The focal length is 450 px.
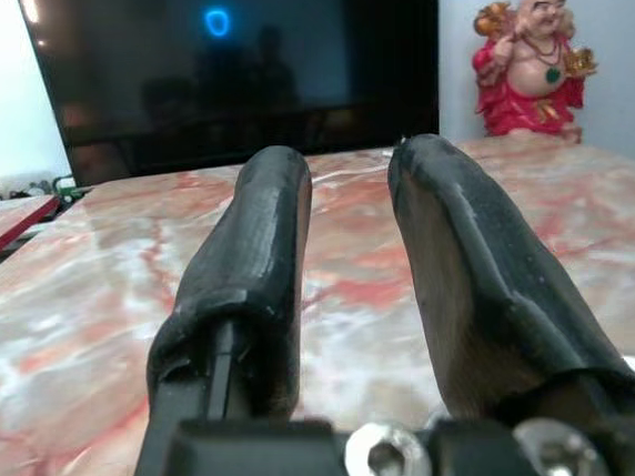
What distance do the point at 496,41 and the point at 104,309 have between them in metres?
1.211

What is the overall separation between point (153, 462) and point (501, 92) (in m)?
1.376

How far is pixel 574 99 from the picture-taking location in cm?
128.8

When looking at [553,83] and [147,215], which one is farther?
[553,83]

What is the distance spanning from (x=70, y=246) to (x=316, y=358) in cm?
40.8

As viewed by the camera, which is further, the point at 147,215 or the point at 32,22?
the point at 32,22

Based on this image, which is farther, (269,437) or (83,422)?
(83,422)

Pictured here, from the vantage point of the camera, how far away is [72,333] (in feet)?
1.227

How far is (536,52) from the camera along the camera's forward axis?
47.47 inches

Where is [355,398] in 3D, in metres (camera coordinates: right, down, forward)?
(0.023, 0.100, 0.279)

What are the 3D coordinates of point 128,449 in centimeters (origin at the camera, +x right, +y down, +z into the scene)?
(-11.1, 12.4, 25.7)

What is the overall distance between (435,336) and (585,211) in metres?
0.523

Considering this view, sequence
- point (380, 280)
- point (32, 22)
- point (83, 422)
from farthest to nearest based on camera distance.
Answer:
point (32, 22), point (380, 280), point (83, 422)

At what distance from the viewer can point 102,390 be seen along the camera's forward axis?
306 millimetres

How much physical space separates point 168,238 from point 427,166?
52.1cm

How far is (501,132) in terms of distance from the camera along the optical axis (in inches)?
50.26

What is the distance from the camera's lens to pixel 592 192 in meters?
0.570

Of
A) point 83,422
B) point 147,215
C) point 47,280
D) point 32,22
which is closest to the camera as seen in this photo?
point 83,422

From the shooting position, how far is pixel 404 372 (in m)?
0.297

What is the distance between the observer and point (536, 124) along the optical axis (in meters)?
1.253

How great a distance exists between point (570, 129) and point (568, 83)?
0.423 feet

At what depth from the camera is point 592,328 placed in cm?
6.8

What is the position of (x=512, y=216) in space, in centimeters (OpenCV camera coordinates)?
(2.9, -0.3, 6.8)
